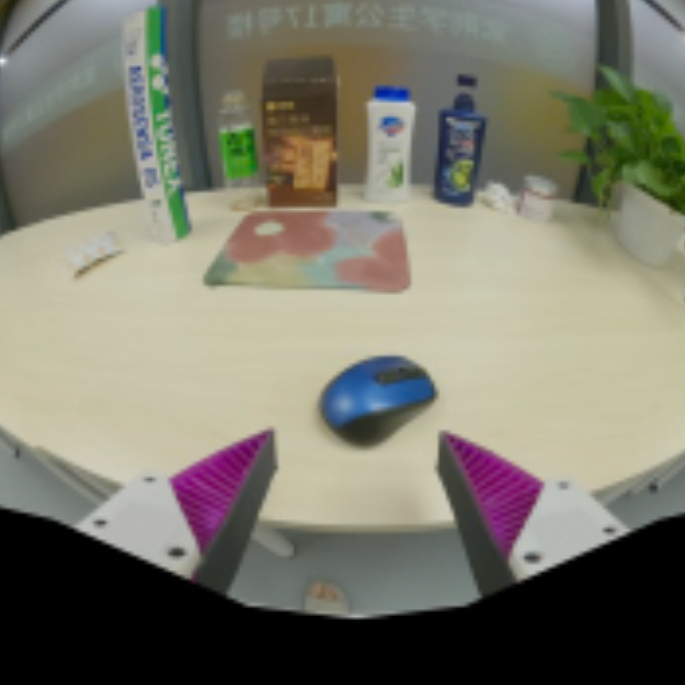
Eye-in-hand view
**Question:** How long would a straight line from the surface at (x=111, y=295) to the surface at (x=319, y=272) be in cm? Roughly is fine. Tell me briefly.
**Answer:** Close to 29cm.

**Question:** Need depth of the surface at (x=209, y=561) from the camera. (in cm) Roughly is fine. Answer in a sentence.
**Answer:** It's about 7cm away.

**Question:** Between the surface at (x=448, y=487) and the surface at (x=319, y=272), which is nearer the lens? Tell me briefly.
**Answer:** Looks like the surface at (x=448, y=487).

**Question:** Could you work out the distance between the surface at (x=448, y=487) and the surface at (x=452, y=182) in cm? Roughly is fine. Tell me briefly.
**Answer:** About 53cm, straight-line.

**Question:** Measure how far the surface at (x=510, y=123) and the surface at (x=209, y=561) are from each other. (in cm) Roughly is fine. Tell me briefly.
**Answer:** Around 84cm, point to point.

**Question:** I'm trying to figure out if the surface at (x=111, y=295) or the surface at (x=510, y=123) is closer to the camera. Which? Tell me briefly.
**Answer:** The surface at (x=111, y=295), I think.

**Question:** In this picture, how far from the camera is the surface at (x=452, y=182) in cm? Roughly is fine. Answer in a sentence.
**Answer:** That's 52cm.

